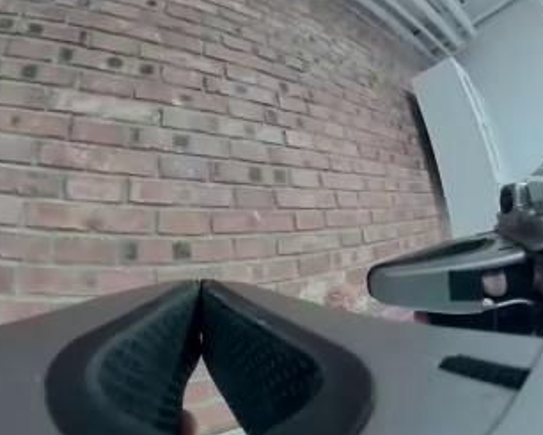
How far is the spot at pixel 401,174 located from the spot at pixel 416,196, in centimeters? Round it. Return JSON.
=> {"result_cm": 15}
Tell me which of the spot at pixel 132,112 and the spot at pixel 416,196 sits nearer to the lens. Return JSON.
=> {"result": "spot at pixel 132,112"}
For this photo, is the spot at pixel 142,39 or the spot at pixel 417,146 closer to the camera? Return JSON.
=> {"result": "spot at pixel 142,39"}
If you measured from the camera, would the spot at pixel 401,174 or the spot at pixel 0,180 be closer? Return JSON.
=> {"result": "spot at pixel 0,180"}
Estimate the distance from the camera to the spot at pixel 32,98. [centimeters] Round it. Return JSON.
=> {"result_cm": 37}
